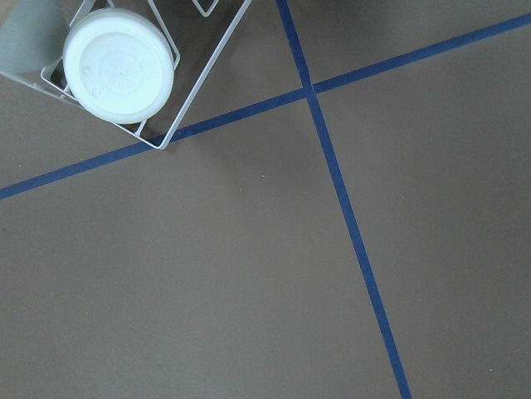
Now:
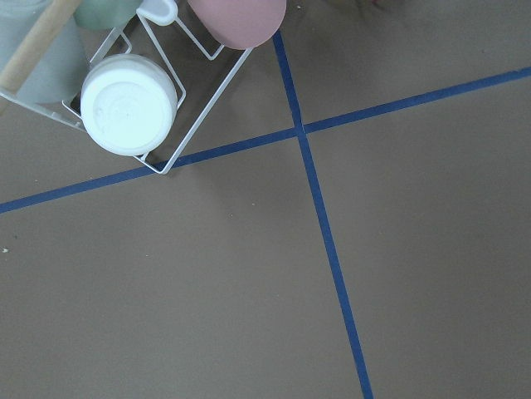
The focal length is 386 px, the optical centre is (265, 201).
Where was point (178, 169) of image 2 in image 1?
[178, 142]
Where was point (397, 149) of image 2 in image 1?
[415, 105]
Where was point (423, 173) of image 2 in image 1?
[445, 129]
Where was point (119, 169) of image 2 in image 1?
[112, 148]
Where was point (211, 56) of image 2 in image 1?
[205, 12]
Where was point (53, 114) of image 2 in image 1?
[34, 84]
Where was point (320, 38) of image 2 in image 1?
out of view
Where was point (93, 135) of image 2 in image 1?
[82, 100]
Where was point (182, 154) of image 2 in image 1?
[181, 125]
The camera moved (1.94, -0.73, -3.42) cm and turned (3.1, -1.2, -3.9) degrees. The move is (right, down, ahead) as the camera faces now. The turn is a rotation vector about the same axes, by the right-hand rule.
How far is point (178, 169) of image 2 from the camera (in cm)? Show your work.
Match in image 1: (178, 142)
Lens distortion: small
With the camera's turn undone = (178, 142) rotated by (-3.1, 1.2, 3.9) degrees = (190, 158)
Shift in x = 190 - 178 = 12 px
Pixels from centre = 190 - 265 = -75 px
Depth = (focal length × move right - pixels from centre × move ahead) / shift = (386 × 1.94 - (-75) × (-3.42)) / 12 = (748.84 - 256.5) / 12 = 492.34 / 12 = 41.0 cm
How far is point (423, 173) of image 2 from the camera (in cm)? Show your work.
Match in image 1: (445, 129)
Lens distortion: small
With the camera's turn undone = (445, 129) rotated by (-3.1, 1.2, 3.9) degrees = (457, 162)
Shift in x = 457 - 423 = 34 px
Pixels from centre = 457 - 265 = 192 px
Depth = (focal length × move right - pixels from centre × move ahead) / shift = (386 × 1.94 - 192 × (-3.42)) / 34 = (748.84 - (-656.64)) / 34 = 1405.48 / 34 = 41.3 cm
